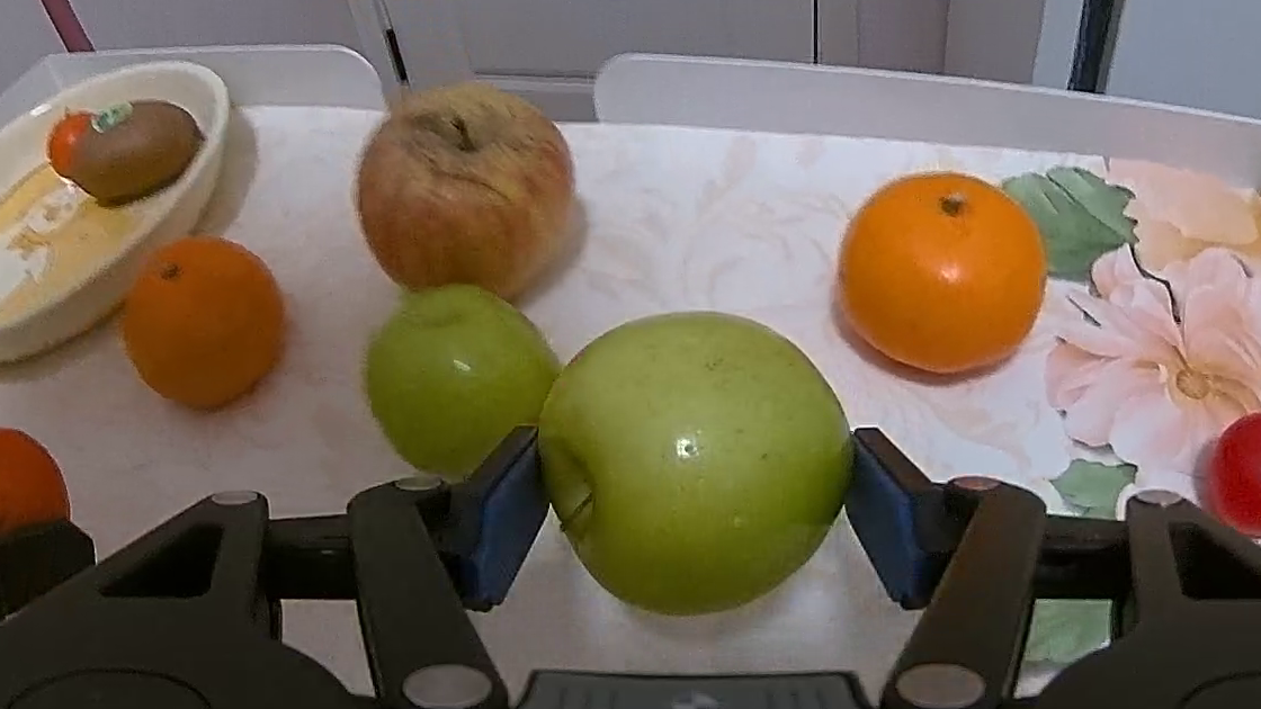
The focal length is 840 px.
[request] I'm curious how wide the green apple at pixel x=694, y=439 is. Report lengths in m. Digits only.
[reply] 0.045
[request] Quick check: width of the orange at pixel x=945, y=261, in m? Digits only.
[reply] 0.058
